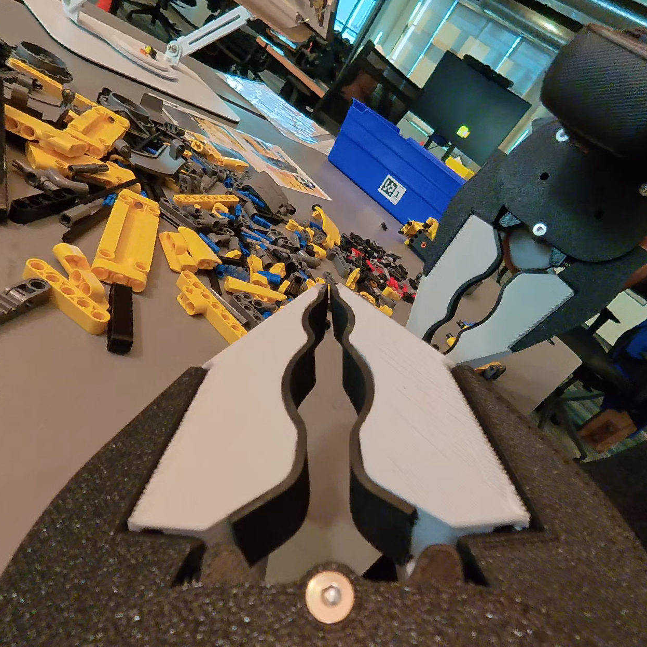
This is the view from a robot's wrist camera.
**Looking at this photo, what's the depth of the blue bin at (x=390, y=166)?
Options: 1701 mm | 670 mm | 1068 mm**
670 mm

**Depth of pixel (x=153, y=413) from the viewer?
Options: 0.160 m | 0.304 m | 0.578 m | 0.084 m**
0.084 m

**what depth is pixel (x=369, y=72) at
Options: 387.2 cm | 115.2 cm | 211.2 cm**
211.2 cm

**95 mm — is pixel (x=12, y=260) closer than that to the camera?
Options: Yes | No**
No

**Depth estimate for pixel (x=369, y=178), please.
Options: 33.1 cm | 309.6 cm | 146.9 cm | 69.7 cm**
69.7 cm

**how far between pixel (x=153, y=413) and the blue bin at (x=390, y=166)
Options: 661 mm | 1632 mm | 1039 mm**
661 mm

